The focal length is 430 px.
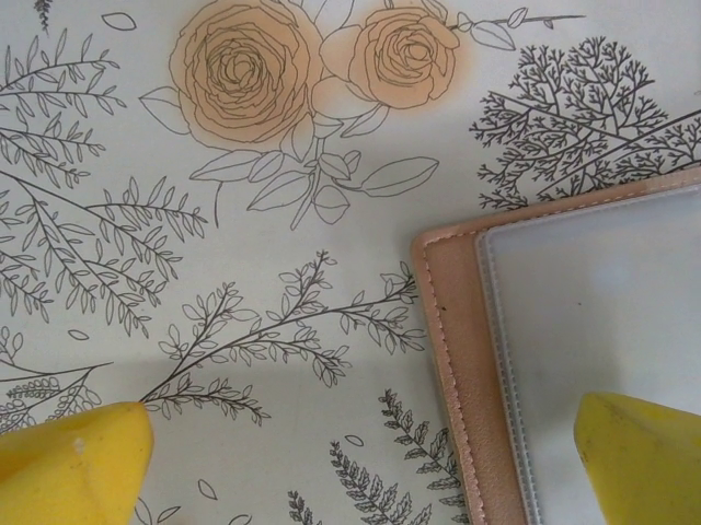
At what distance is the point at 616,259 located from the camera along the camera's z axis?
0.354 feet

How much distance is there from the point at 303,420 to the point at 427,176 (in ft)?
0.236

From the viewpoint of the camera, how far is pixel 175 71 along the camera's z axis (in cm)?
11.1

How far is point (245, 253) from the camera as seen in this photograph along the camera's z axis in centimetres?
11.2

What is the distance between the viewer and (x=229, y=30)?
110 mm

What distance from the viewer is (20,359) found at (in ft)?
0.382

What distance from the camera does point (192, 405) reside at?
0.115 meters

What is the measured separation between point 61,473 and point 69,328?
0.190 feet

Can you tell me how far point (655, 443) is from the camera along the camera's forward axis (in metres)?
0.070

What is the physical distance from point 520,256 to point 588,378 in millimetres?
38

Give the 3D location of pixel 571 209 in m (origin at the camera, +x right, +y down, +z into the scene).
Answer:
(0.055, -0.014, 0.107)

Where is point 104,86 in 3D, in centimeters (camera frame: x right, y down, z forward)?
(-6.6, -4.7, 11.2)

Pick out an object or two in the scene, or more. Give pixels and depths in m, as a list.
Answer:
- card holder (455, 362): 0.108 m

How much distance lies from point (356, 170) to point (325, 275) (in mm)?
28

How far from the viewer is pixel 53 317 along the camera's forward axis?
0.115m
